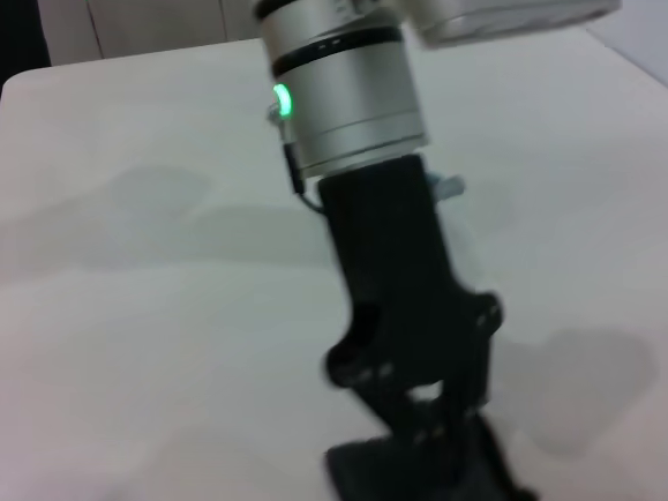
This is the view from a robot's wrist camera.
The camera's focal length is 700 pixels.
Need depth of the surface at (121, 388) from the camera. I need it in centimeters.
Roughly 38.5 centimeters.
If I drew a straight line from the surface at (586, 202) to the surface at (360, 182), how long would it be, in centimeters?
Roughly 30.5 centimeters.
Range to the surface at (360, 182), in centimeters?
Roughly 25.7 centimeters.
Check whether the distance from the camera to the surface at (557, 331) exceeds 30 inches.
No.
